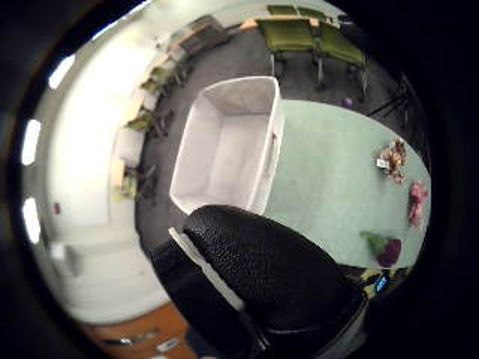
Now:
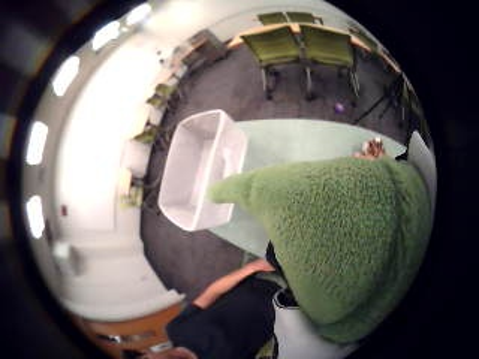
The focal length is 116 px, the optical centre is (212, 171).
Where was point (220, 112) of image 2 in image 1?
[272, 79]
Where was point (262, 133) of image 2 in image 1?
[300, 114]
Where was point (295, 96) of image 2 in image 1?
[304, 85]
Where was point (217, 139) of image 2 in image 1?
[274, 109]
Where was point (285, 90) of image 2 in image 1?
[293, 78]
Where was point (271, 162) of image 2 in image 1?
[313, 145]
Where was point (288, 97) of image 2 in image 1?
[296, 85]
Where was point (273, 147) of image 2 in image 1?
[313, 129]
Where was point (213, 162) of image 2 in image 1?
[268, 137]
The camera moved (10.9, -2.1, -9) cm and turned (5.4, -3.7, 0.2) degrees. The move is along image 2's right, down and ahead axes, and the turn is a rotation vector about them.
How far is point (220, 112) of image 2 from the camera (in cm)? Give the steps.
Same point in image 1: (272, 79)
Lens distortion: too large to triangulate
Estimated depth: about 27.9 cm
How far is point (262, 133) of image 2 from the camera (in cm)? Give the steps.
Same point in image 1: (300, 114)
Lens distortion: too large to triangulate
Estimated depth: about 35.4 cm
